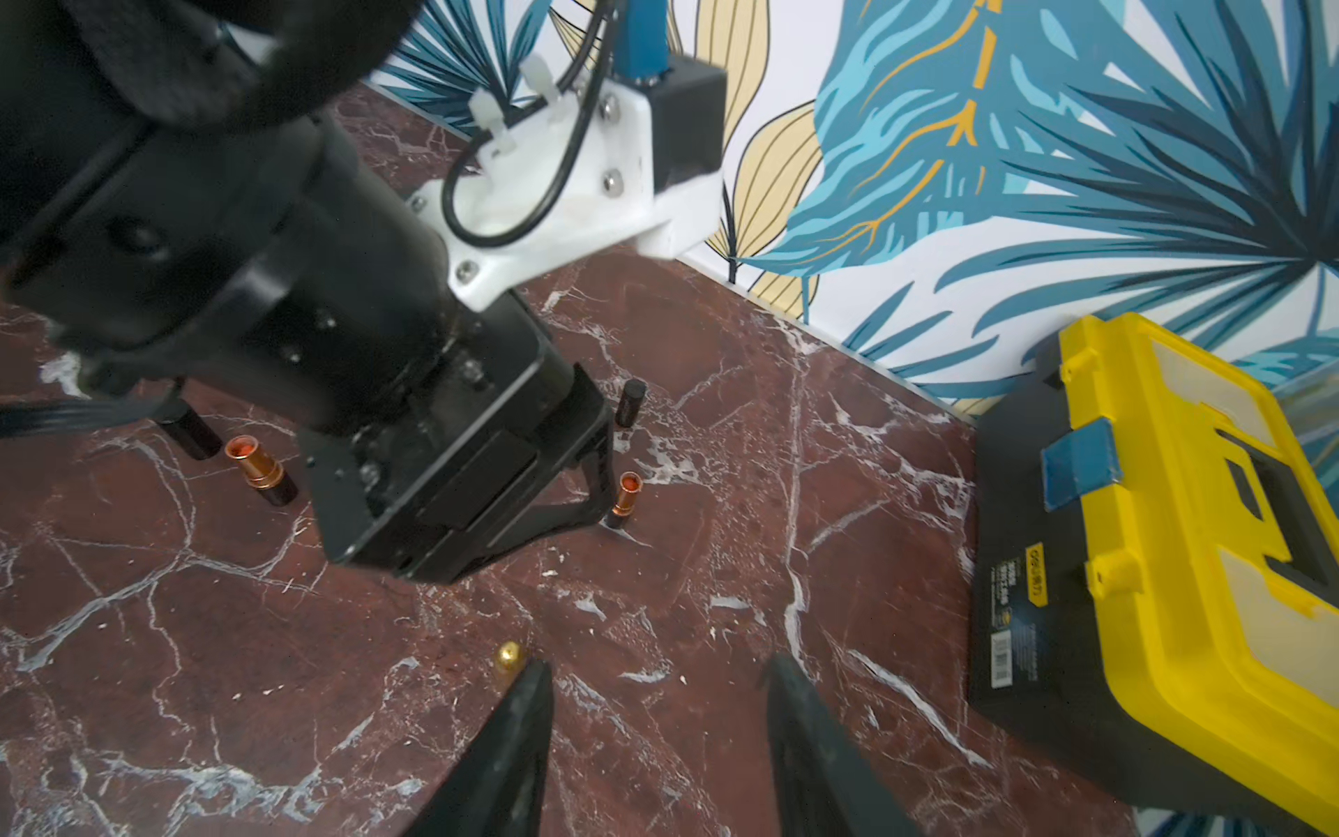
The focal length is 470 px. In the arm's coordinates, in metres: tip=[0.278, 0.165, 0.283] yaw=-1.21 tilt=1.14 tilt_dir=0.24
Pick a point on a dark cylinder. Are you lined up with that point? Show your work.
Dark cylinder: pixel (189, 430)
Where the gripper would land if it went straight down: (551, 766)
Offset right in the picture ≈ -0.275 m
Offset up in the picture ≈ 0.169 m
Picture right, in the arm's axes = (cos(yaw), sin(yaw)) = (cos(-1.21), sin(-1.21)) = (0.353, -0.936)
Picture up, in the arm's axes = (-sin(yaw), cos(yaw)) = (0.936, 0.353)
Move = offset right × picture right + offset up × picture up = -0.275 × (0.353, -0.936) + 0.169 × (0.936, 0.353) = (0.061, 0.317) m
Goal = tip + move = (0.278, 0.165) + (0.061, 0.317) = (0.339, 0.482) m
Length of the move = √(0.061² + 0.317²) = 0.323 m
Lined up (within 0.02 m)? 0.323 ≥ 0.02, so no
